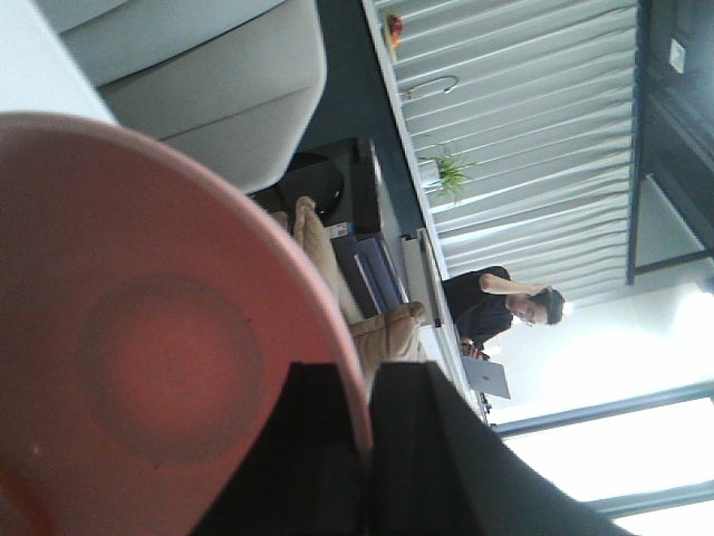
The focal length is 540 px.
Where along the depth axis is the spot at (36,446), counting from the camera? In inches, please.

6.1 in

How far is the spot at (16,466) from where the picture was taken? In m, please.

0.152 m

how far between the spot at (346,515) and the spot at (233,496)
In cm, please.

1.5 cm

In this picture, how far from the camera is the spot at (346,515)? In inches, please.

2.8 in

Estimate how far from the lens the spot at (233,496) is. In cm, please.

7.3 cm

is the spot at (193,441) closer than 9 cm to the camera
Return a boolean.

false

